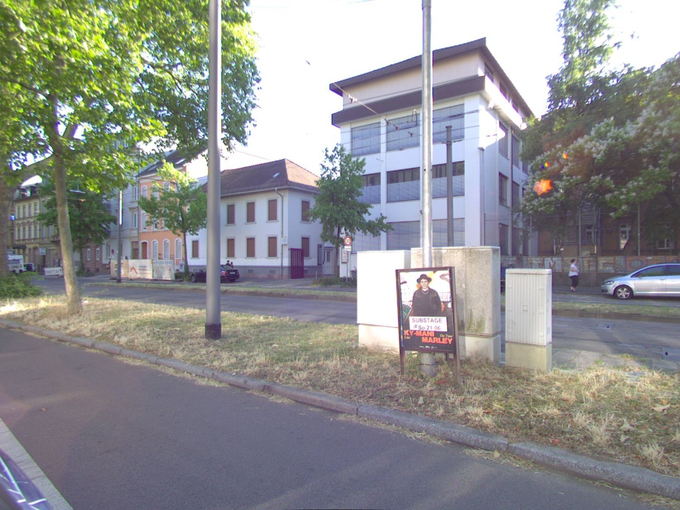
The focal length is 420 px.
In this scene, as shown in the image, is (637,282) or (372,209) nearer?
(637,282)

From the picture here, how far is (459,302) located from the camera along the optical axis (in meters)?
4.30

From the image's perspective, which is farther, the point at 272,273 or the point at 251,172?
the point at 251,172

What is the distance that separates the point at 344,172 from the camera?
27.7 meters

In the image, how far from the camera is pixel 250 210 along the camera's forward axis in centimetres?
3947

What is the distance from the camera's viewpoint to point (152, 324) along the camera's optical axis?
8.59 meters

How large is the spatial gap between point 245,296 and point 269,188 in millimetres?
19170

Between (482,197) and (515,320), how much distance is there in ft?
79.2

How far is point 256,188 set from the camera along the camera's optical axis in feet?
127

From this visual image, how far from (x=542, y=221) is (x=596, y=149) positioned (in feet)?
18.6

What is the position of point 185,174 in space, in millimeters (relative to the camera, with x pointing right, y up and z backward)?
(-16641, 8480, -45687)

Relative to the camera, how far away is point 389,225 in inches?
1228

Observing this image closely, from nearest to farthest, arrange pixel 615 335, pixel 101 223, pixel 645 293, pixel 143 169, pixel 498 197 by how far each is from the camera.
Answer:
1. pixel 615 335
2. pixel 143 169
3. pixel 645 293
4. pixel 498 197
5. pixel 101 223

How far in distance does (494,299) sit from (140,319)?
7518 millimetres

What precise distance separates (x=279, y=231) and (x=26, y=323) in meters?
28.0

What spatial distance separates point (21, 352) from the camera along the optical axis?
7.00 meters

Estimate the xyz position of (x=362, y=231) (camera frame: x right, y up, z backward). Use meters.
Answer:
(1.45, 1.47, -27.21)

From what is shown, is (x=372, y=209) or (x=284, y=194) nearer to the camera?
(x=372, y=209)

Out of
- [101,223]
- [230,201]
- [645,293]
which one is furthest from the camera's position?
[101,223]

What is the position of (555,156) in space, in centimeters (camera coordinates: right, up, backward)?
(1297, 576, -2557)

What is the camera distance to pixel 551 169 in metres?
23.4

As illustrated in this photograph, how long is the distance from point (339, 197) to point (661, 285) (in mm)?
16745

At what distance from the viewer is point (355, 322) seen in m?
11.2
